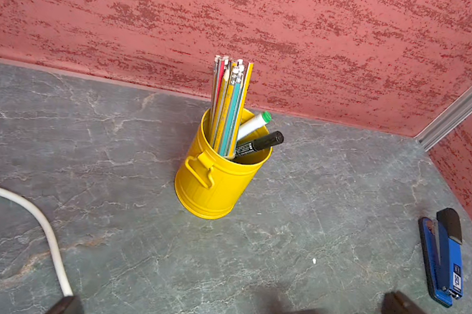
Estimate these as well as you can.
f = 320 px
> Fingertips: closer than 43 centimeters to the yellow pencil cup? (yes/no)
yes
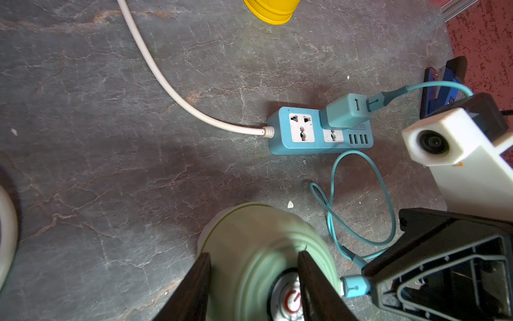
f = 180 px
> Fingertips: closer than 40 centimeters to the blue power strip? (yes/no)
yes
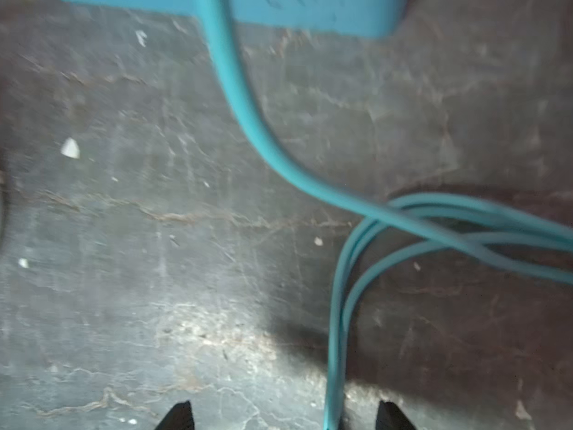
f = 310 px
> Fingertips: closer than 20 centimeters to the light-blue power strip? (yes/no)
yes
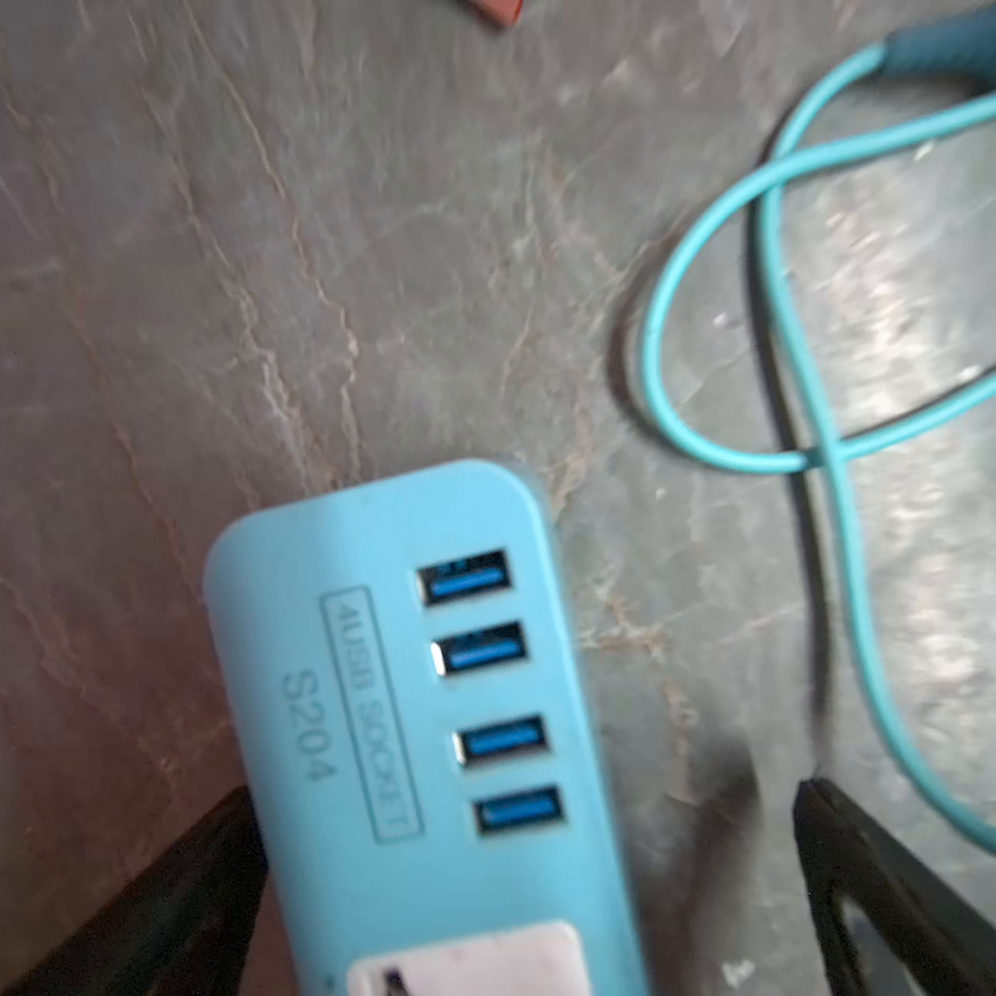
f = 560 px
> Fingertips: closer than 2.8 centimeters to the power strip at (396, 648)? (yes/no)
no
